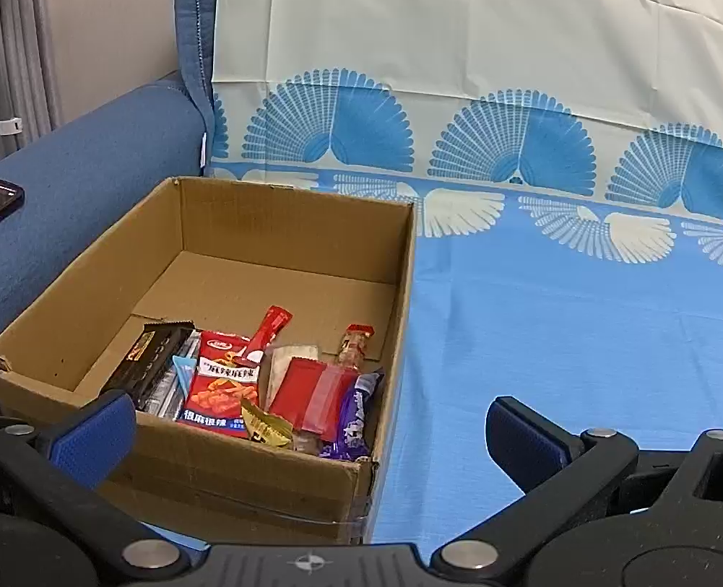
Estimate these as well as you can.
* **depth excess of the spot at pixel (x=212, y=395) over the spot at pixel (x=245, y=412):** 0.12 m
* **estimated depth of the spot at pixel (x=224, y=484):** 0.31 m
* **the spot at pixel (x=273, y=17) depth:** 0.76 m
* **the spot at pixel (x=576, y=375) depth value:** 0.54 m
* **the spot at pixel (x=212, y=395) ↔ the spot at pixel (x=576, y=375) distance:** 0.37 m
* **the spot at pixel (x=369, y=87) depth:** 0.79 m
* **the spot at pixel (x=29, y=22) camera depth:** 0.88 m
